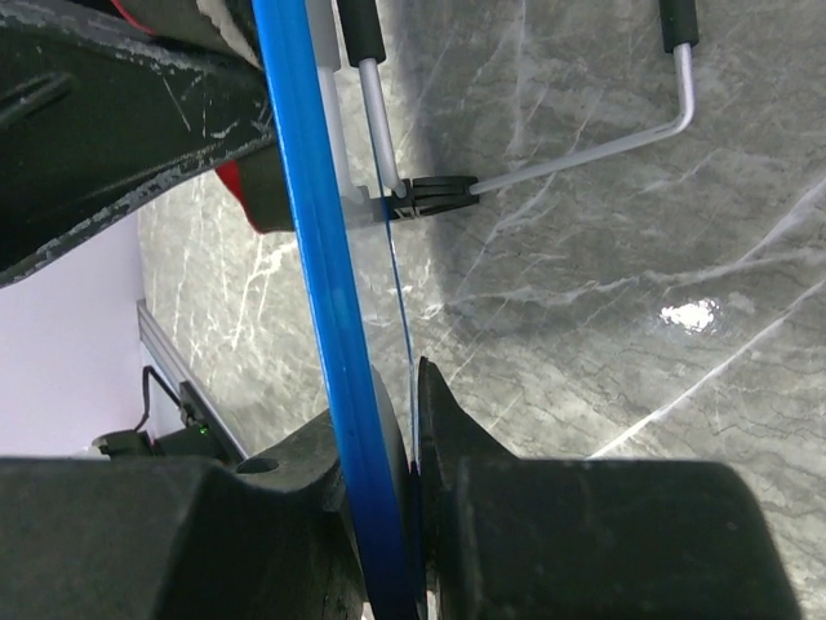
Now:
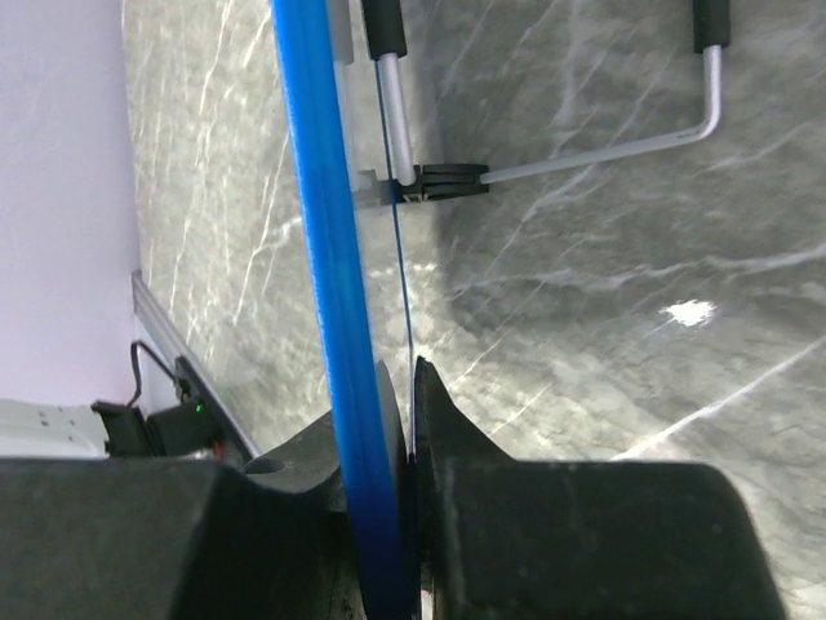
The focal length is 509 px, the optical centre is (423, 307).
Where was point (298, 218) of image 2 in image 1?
[288, 244]
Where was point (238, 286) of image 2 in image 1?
[235, 311]
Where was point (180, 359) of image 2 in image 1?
[184, 384]
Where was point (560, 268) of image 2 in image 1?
[521, 285]
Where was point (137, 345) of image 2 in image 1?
[148, 370]
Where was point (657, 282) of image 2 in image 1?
[605, 296]
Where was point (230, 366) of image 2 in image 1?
[231, 389]
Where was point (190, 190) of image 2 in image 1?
[188, 221]
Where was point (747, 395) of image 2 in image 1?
[691, 398]
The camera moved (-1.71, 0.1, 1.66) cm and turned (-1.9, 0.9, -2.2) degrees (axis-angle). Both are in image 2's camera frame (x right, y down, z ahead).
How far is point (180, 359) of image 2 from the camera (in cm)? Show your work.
Match in image 1: (184, 384)
Lens distortion: small
Corrected for the turn = (184, 384) rotated by (1.9, -0.9, 2.2) degrees = (173, 358)
Disparity in x = 173 − 180 = -7 px, too small to triangulate
Depth by eye ≈ 66.0 cm
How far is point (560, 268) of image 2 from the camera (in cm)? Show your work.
Match in image 1: (521, 285)
Lens distortion: small
Corrected for the turn = (521, 285) rotated by (1.9, -0.9, 2.2) degrees = (514, 272)
Disparity in x = 514 − 560 = -46 px
Pixels from centre = 514 − 423 = 91 px
Depth = (focal length × move right − pixels from centre × move ahead) ÷ disparity = (509 × (-1.71) − 91 × 1.66) ÷ (-46) = (-870.39 − 151.06) ÷ (-46) = -1021.45 ÷ (-46) = 22.2 cm
